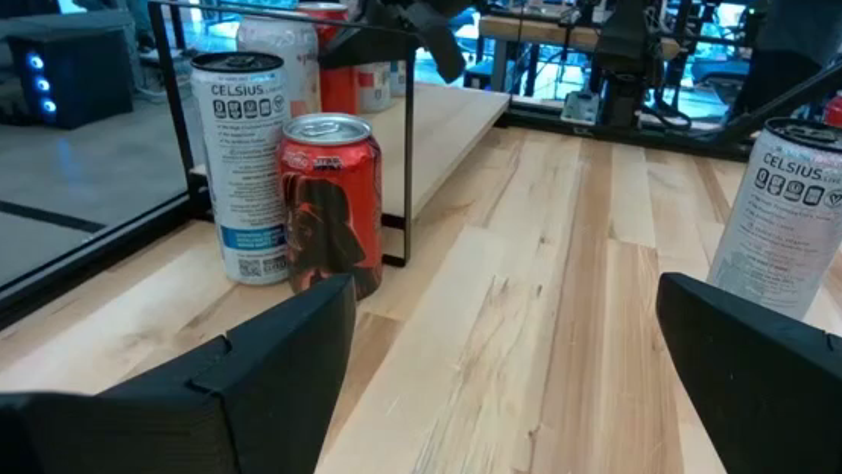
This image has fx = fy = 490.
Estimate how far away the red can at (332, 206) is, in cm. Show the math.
Actual size ≈ 5.9 cm
Edges: (286, 207), (381, 205)
Size in the image = √((381 - 286)² + (207 - 205)²) = 95 px
Distance from the camera = focal length · actual size / size in the image = 490 · 5.9 / 95 = 30.4 cm
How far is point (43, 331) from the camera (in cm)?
31.2
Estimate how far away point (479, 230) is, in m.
0.473
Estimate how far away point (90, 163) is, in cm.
236.8
